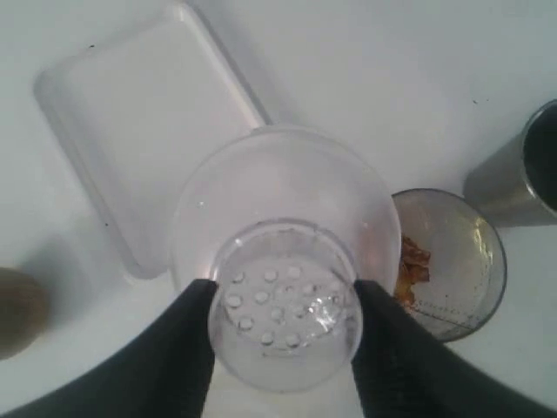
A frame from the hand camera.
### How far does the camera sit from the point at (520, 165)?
approx. 27.9 centimeters

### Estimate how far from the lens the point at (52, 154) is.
approx. 41.0 centimeters

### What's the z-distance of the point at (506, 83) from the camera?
approx. 39.9 centimeters

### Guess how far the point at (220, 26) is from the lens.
approx. 42.1 centimeters

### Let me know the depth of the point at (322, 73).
approx. 40.9 centimeters

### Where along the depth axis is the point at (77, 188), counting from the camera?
approx. 40.2 centimeters

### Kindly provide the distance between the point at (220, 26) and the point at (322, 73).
approx. 11.1 centimeters

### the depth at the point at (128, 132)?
approx. 40.8 centimeters

